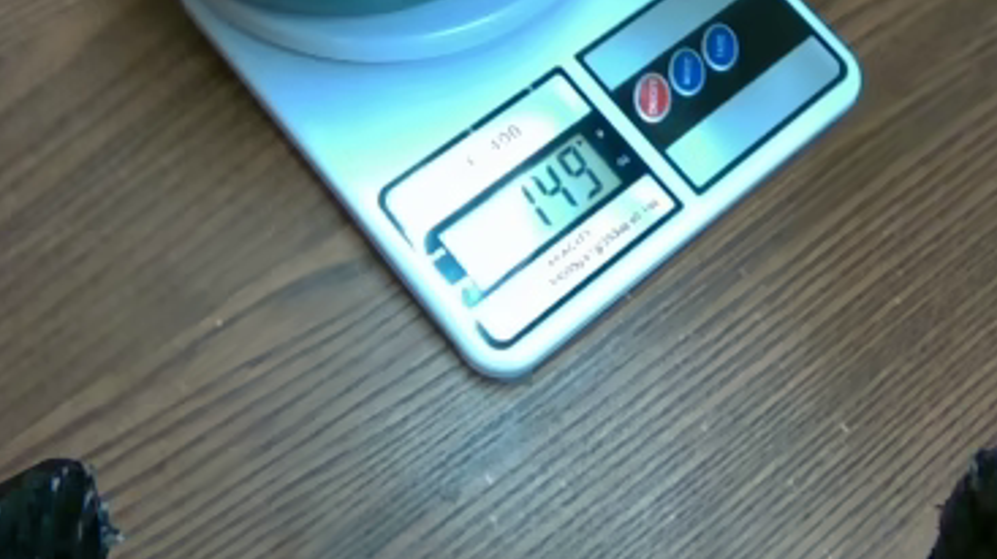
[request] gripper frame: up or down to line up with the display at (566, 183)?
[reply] down
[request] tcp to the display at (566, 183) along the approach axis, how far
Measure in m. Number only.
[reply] 0.155
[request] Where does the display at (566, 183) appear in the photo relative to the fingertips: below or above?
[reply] above
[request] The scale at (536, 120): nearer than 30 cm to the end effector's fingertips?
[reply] yes
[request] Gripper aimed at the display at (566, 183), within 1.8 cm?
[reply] no
